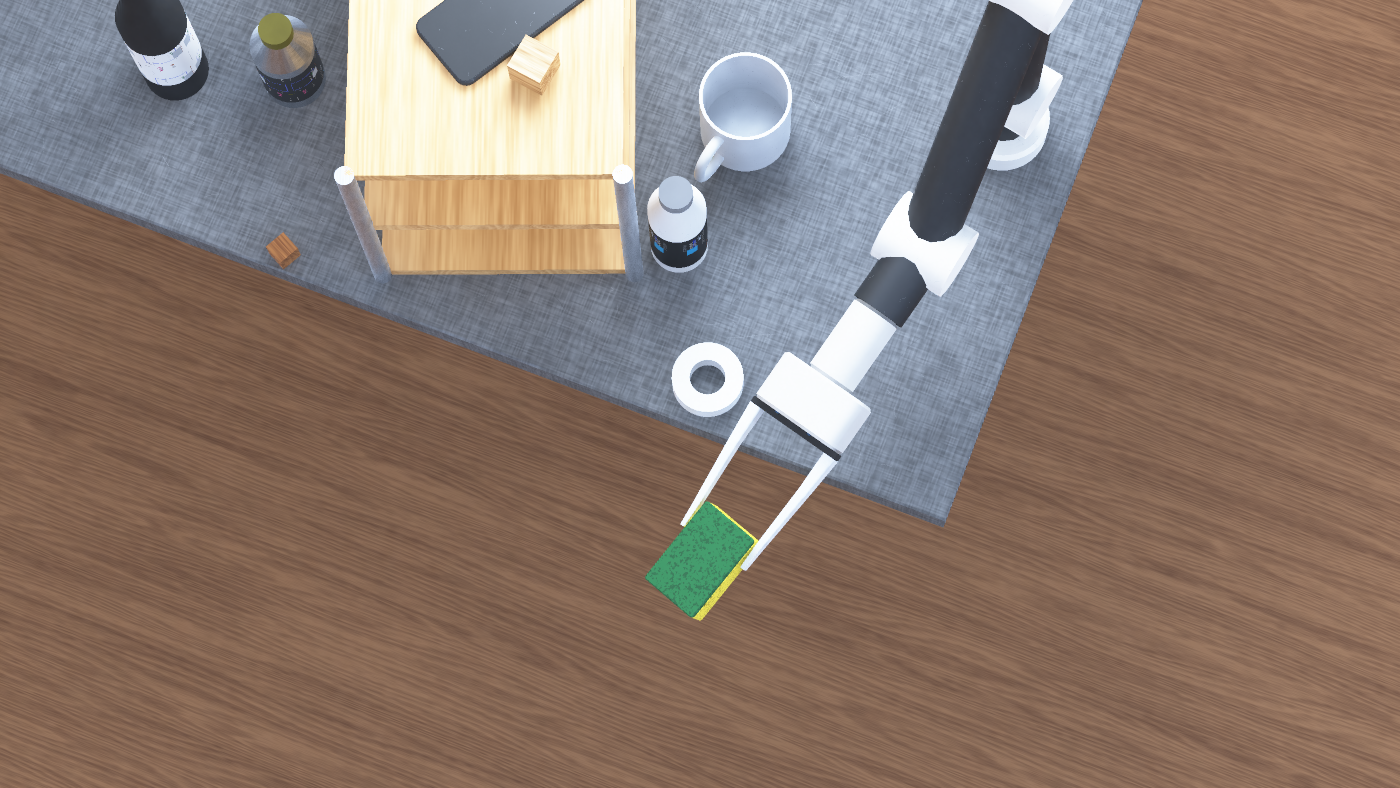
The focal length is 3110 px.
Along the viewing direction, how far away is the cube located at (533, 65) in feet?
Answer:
8.3ft
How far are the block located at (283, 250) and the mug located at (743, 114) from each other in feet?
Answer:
1.4ft
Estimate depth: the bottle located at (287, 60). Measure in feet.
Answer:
9.1ft
